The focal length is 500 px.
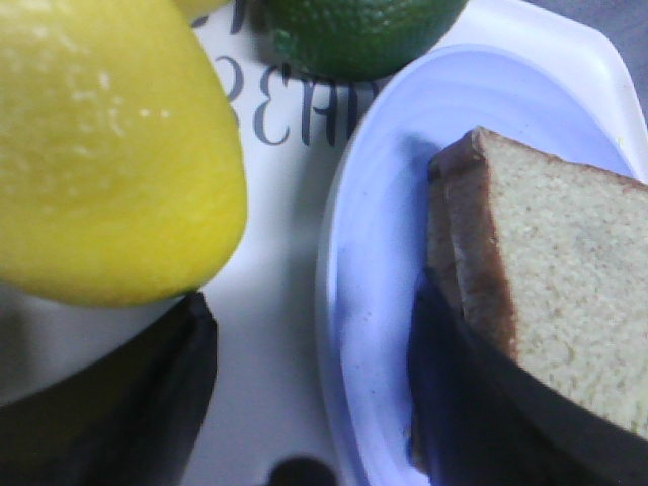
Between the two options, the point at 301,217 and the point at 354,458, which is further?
the point at 301,217

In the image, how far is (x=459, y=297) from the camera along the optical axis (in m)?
0.154

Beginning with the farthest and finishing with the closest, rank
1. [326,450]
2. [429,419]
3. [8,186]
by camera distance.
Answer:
[326,450], [429,419], [8,186]

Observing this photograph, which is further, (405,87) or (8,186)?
(405,87)

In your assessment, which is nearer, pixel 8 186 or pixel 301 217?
pixel 8 186

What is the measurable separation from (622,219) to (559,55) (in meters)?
0.182

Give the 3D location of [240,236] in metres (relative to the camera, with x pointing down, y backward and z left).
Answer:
(0.004, -0.109, 0.019)

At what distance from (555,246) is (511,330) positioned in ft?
0.122

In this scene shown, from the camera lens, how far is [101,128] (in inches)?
3.30

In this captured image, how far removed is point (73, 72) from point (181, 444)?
7.5 cm

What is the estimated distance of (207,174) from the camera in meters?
0.095

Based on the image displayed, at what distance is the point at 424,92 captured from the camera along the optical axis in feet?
0.645

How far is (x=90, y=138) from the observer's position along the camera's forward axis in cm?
8.3

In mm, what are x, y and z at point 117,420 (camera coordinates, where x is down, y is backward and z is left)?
(29, -72, 30)

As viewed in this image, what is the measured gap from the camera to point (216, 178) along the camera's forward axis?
0.097 metres

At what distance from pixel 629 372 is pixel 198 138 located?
148mm

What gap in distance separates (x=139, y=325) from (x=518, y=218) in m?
0.116

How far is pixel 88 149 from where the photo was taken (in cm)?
8.3

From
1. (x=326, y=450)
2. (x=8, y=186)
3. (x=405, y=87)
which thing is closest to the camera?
(x=8, y=186)

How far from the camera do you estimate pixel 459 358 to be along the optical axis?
0.316 ft

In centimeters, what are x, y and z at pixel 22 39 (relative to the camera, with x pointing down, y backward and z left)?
(-2.8, -7.8, 4.7)

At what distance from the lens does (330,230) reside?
137 millimetres

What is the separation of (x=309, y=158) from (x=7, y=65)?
11.0 cm
